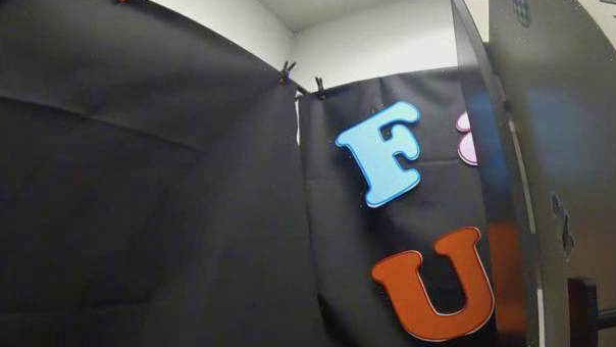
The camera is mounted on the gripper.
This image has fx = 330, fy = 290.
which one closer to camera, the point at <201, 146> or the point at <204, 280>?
point at <204, 280>
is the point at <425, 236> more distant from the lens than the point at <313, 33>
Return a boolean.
false
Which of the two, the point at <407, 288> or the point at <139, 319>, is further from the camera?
point at <407, 288>
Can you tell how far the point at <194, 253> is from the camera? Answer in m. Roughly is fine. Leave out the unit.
0.63
